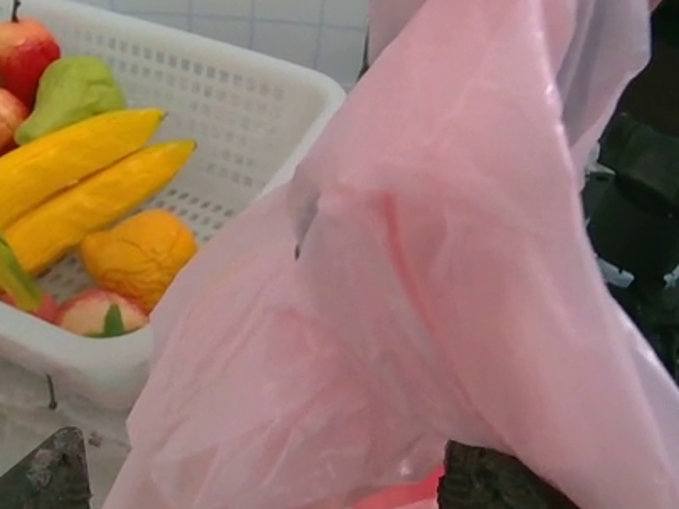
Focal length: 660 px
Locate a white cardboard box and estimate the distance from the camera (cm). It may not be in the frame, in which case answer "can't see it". can't see it
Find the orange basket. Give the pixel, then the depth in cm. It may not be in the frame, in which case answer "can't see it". can't see it
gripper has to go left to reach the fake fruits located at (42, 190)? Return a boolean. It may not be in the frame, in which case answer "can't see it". True
